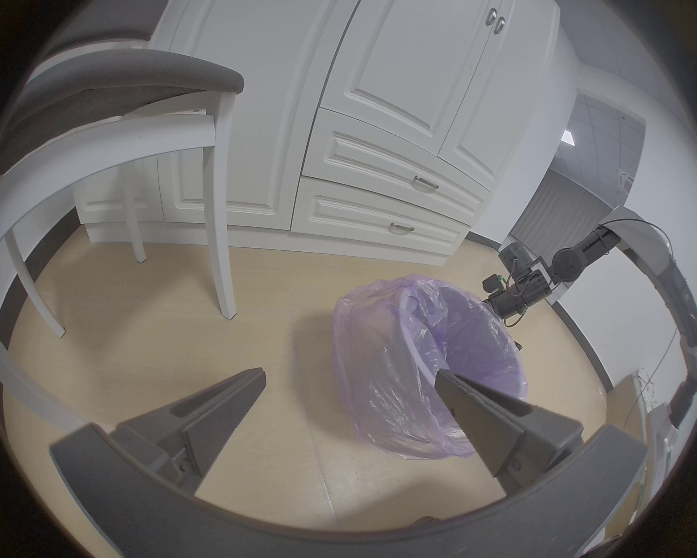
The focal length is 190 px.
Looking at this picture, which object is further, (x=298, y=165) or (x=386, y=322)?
(x=298, y=165)

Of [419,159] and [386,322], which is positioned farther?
[419,159]

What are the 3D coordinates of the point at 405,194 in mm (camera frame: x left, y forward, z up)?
(-194, 589, 291)

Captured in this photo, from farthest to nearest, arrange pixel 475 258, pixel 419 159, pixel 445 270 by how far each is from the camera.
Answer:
pixel 475 258
pixel 445 270
pixel 419 159

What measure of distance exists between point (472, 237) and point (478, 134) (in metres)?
1.488

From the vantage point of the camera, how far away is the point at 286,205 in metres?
0.516

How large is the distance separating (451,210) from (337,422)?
80.3 cm

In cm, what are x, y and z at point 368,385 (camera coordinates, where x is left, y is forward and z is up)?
(-2.2, 19.4, -11.8)

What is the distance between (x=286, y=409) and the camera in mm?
291

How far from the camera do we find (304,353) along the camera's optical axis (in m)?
0.389

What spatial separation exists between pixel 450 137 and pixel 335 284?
618mm

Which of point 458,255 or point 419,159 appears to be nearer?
point 419,159

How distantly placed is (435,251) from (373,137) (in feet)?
1.937

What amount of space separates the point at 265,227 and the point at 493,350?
2.114 ft

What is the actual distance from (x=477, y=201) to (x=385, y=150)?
0.505 meters

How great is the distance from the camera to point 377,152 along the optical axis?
0.469 m

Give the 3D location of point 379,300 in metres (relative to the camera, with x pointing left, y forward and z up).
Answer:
(-0.041, 0.246, -0.026)

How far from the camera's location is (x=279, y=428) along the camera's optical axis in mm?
261

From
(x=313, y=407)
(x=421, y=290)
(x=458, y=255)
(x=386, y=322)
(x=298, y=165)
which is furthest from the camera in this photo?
(x=458, y=255)

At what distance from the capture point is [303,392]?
0.326 meters

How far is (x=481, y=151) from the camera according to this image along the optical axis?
0.524 meters

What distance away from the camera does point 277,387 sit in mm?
316

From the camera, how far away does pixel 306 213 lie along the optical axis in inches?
21.78
